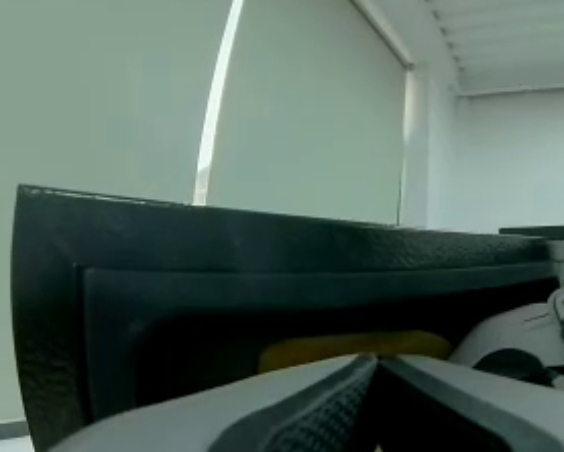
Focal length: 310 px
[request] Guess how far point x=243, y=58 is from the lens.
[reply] 1156 mm
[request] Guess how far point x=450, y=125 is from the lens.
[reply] 2659 mm
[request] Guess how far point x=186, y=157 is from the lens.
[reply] 1042 mm
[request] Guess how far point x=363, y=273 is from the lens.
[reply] 120 mm
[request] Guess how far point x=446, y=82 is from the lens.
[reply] 2548 mm
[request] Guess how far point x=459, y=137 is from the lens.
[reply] 2862 mm
